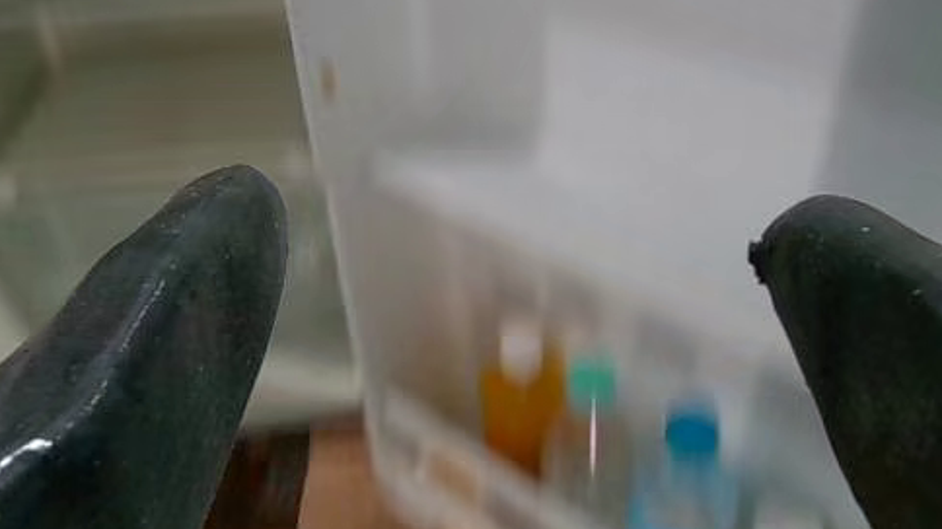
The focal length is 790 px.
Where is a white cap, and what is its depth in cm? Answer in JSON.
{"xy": [518, 327], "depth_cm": 53.7}
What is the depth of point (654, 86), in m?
0.395
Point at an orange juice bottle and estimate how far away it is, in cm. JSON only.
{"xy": [524, 380], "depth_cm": 52.4}
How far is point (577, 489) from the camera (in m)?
0.512
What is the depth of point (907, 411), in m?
0.073
